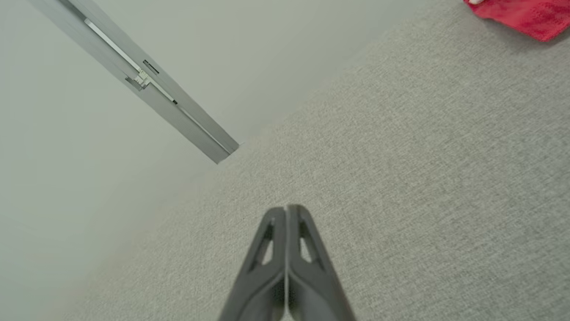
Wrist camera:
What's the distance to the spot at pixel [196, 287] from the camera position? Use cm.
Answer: 29.6 centimetres
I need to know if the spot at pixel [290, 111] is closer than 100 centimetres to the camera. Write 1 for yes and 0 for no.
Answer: 1
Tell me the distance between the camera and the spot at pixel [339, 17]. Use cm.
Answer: 71.7 centimetres
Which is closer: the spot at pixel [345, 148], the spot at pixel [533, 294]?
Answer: The spot at pixel [533, 294]
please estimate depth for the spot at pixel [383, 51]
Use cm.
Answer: 38.6 centimetres
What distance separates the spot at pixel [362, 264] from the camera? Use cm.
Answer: 20.9 centimetres
